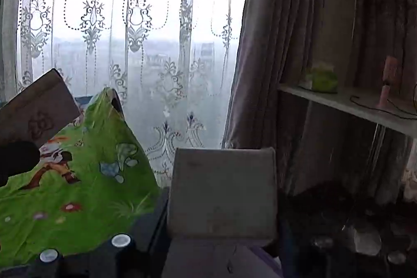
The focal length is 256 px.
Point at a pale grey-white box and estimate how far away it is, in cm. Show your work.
Pixel: (223, 189)
Opposite edges: (169, 197), (277, 197)
Size in pixels = 277 - 169 = 108 px
True size ≈ 4.6 cm
Depth = focal length · true size / size in pixels = 256 · 4.6 / 108 = 10.9 cm
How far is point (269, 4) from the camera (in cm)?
80.6
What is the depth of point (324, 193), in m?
1.482
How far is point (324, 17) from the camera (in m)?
0.982
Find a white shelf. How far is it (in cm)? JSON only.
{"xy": [368, 111], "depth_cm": 67.3}
